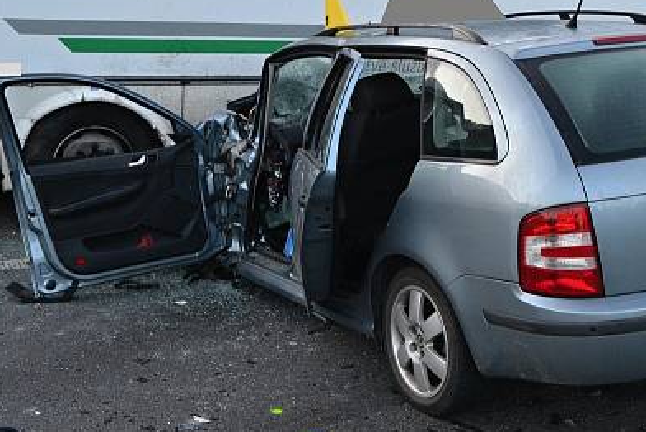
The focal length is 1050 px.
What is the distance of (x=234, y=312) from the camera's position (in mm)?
5883

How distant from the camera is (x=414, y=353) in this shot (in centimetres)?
440

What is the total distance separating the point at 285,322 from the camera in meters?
5.69

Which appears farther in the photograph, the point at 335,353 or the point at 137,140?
the point at 137,140

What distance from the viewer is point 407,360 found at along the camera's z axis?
4.45 meters

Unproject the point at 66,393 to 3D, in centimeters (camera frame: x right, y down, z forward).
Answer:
(-111, 77, 478)

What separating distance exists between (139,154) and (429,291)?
2484mm

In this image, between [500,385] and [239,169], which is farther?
[239,169]

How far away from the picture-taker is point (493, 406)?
4.43m

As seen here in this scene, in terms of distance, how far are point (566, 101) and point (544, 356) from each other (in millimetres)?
971

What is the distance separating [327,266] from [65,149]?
373cm

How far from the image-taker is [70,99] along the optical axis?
25.4 ft

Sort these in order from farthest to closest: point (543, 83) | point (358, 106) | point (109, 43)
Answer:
point (109, 43) → point (358, 106) → point (543, 83)

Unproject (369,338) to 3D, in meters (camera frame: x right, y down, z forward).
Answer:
(0.24, 0.61, 5.24)

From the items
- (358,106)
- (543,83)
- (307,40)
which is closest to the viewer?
(543,83)

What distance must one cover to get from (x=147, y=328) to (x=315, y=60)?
1653mm

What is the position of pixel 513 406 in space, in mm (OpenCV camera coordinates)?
(808, 808, 4433)

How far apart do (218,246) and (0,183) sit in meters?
2.31

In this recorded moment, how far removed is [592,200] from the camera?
11.9ft

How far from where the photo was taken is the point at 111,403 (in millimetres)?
4655

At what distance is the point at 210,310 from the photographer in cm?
591

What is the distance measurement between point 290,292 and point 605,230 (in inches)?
77.1

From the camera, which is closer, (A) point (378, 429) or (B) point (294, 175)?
(A) point (378, 429)
